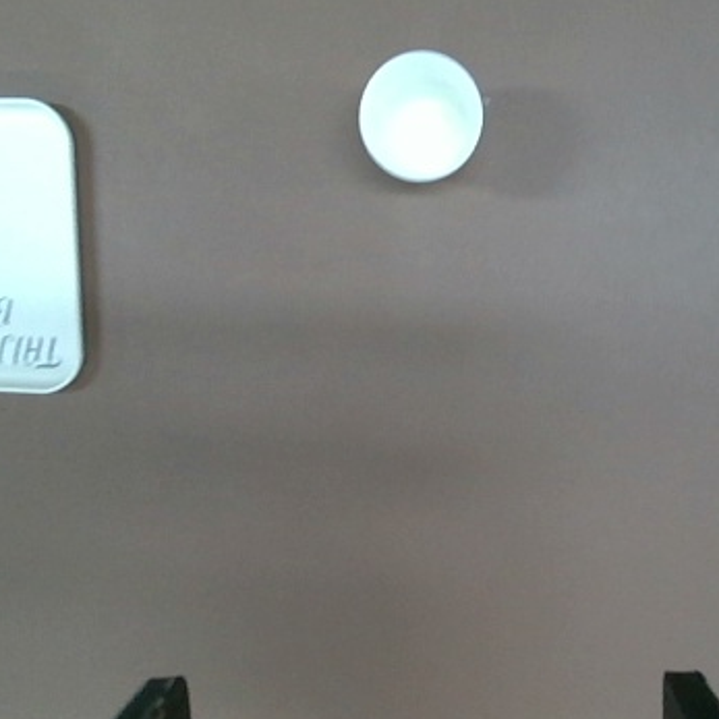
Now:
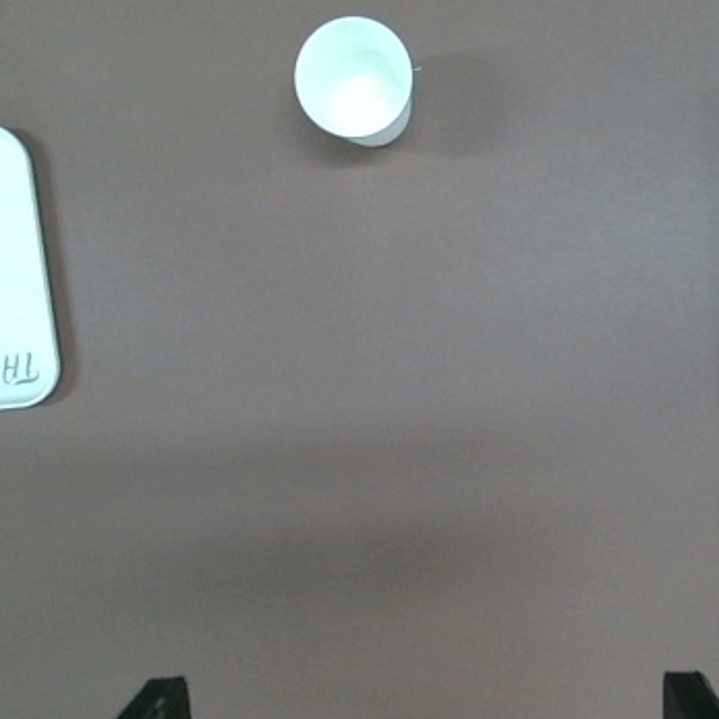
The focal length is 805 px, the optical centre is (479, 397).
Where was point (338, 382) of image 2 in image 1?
[363, 411]
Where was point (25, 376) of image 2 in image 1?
[47, 360]
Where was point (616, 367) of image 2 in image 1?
[647, 437]
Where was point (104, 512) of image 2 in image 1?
[113, 506]
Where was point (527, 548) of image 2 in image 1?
[532, 600]
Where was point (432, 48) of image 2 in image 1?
[504, 80]
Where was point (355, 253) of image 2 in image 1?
[397, 284]
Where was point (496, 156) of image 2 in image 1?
[555, 204]
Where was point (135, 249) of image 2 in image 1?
[172, 248]
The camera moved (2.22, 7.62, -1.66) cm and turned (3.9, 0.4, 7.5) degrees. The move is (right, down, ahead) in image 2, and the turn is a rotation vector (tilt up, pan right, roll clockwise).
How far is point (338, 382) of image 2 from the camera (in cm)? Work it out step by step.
In image 1: (363, 411)
Lens distortion: small
Corrected for the turn = (363, 411) rotated by (-3.9, -0.4, -7.5) degrees = (363, 481)
Shift in y = 481 - 382 = 99 px
Pixels from centre = 481 - 397 = 84 px
Depth = (focal length * move down - pixels from centre * move ahead) / shift = (805 * 7.62 - 84 * (-1.66)) / 99 = (6134.1 - (-139.44)) / 99 = 6273.54 / 99 = 63.4 cm
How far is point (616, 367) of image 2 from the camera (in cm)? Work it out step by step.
In image 1: (647, 437)
Lens distortion: small
Corrected for the turn = (647, 437) rotated by (-3.9, -0.4, -7.5) degrees = (649, 470)
Shift in y = 470 - 367 = 103 px
Pixels from centre = 470 - 397 = 73 px
Depth = (focal length * move down - pixels from centre * move ahead) / shift = (805 * 7.62 - 73 * (-1.66)) / 103 = (6134.1 - (-121.18)) / 103 = 6255.28 / 103 = 60.7 cm
